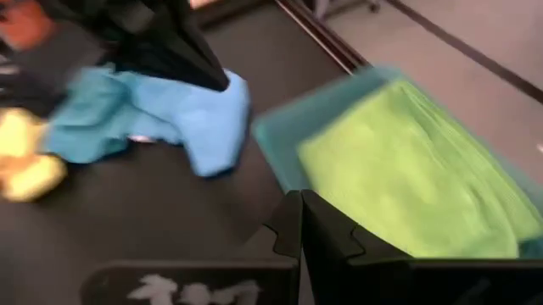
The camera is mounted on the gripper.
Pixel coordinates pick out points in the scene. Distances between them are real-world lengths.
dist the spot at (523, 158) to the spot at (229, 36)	1288 mm
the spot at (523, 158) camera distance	1120 mm
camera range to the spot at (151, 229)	340 mm
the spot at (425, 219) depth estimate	241 mm
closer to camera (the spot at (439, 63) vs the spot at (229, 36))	the spot at (229, 36)
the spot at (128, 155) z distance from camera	414 mm
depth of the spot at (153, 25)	174 mm
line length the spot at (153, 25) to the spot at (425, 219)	262 mm
